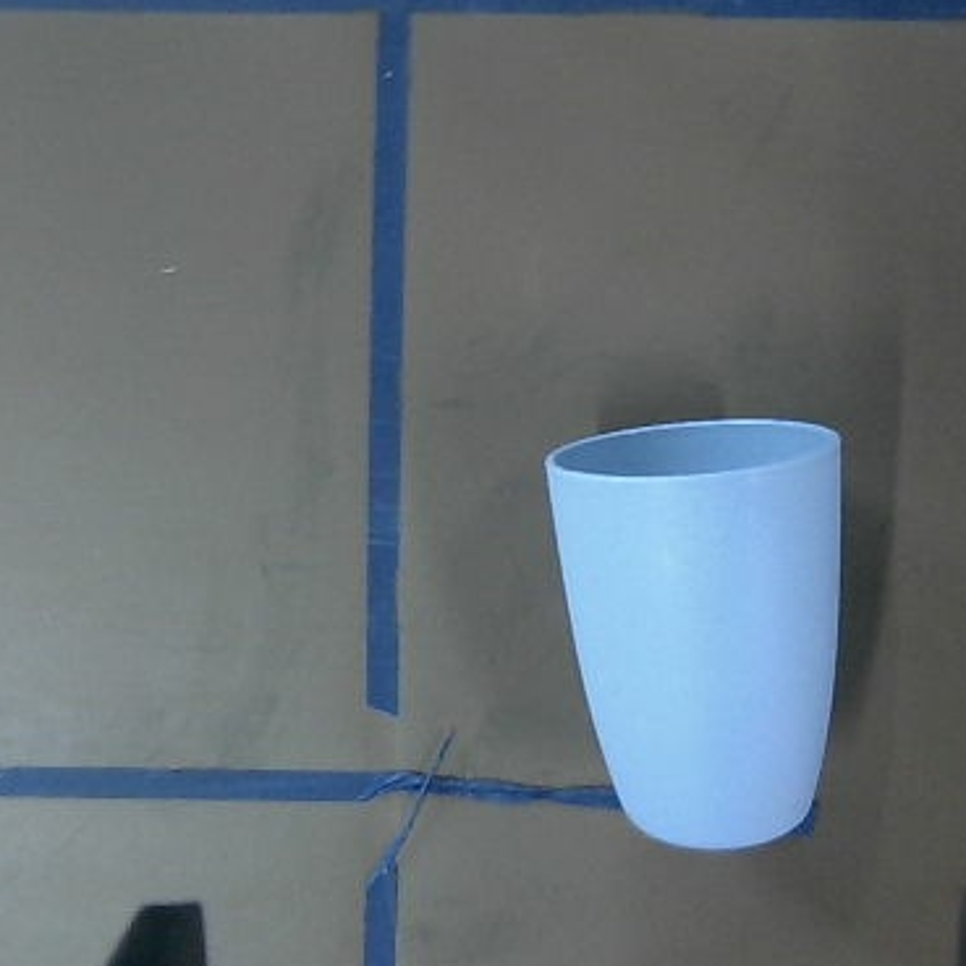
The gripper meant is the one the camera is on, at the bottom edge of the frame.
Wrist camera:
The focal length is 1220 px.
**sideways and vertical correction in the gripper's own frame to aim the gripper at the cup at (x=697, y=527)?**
Right 3.9 cm and up 3.3 cm

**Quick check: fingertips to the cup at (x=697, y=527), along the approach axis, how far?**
14.1 cm

